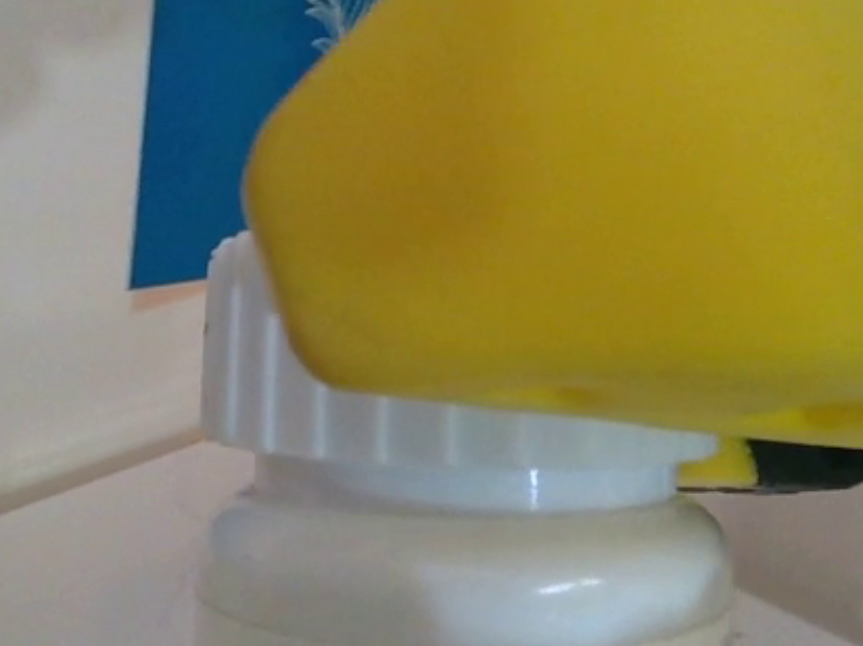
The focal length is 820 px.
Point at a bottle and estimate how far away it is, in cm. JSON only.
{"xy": [458, 617], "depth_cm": 5.2}
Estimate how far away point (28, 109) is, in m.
0.447
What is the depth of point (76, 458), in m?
0.569
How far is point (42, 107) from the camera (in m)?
0.454
